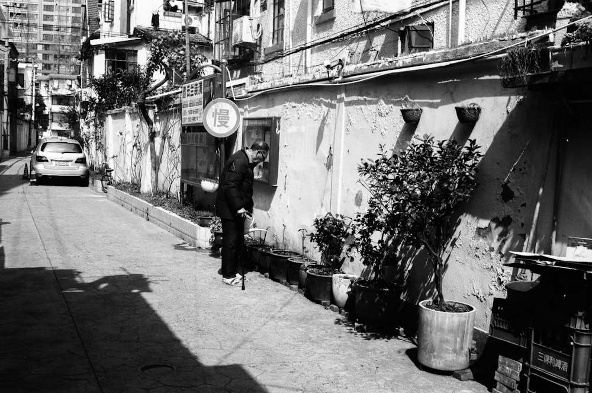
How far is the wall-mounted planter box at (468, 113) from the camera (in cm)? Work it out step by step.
Opposite edges: (455, 109), (481, 109)
True size ~ 27.1 cm
Size in the image = 481 - 455 = 26 px
Focal length ~ 590 px
Depth = focal length * true size / size in the image = 590 * 27.1 / 26 = 615.0 cm
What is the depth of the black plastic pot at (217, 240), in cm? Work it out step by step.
Opposite edges: (218, 231), (218, 248)
True size ~ 32.5 cm
Size in the image = 248 - 231 = 17 px
Depth = focal length * true size / size in the image = 590 * 32.5 / 17 = 1127.9 cm
